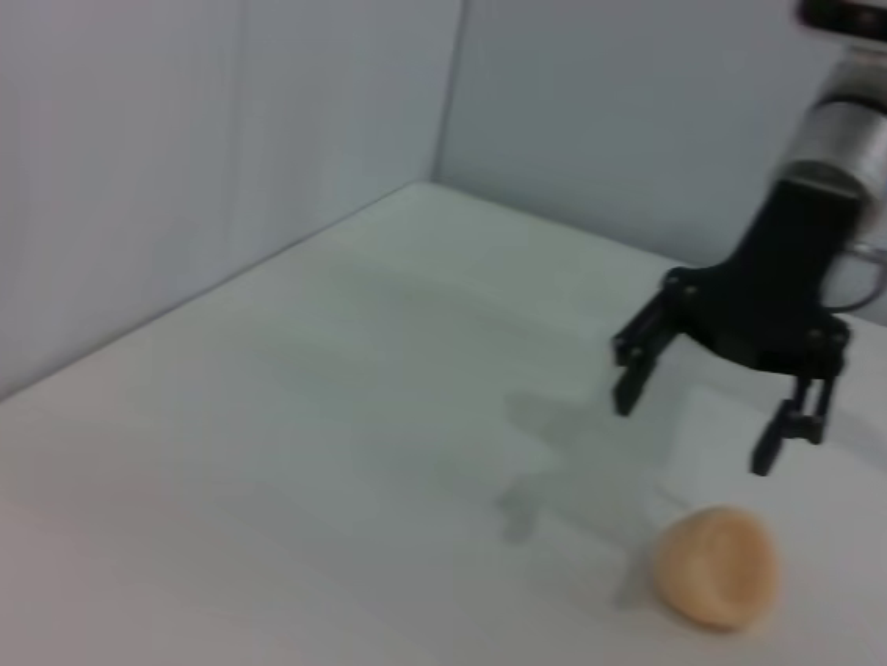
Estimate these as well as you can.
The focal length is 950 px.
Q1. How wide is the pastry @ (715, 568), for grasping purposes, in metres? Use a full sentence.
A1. In reality, the pastry @ (715, 568) is 0.057 m wide.

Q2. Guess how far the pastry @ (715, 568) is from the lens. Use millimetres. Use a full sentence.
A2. In this image, the depth of the pastry @ (715, 568) is roughly 445 mm.

